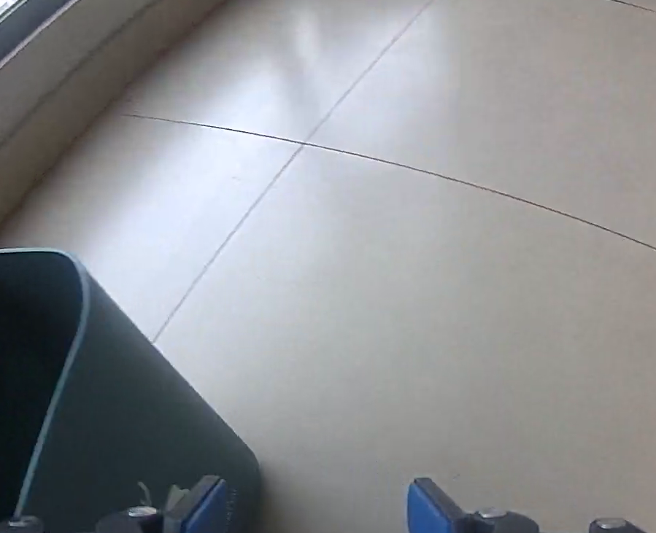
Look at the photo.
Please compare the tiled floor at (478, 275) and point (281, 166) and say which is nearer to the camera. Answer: the tiled floor at (478, 275)
